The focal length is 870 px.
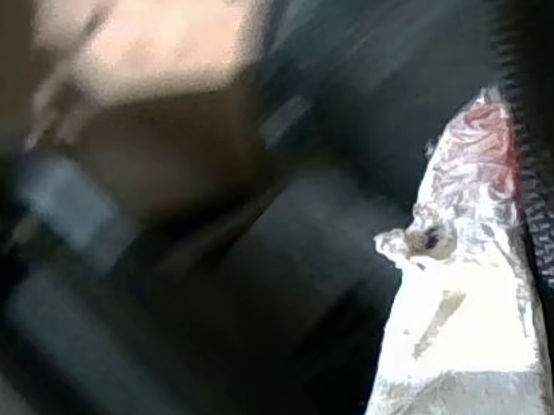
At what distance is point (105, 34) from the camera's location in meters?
0.632

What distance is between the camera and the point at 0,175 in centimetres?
37.7

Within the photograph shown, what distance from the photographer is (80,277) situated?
0.341 meters

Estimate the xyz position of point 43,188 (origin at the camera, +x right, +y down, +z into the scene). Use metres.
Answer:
(-0.091, -0.008, 0.377)

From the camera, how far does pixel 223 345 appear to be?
34.0cm

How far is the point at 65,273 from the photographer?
13.42 inches

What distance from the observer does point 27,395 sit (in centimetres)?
30.9

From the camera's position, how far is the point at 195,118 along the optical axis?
56.1cm

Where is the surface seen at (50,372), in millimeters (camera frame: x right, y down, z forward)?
(-75, 56, 319)

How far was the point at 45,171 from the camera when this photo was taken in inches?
15.06

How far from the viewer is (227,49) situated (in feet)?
1.791
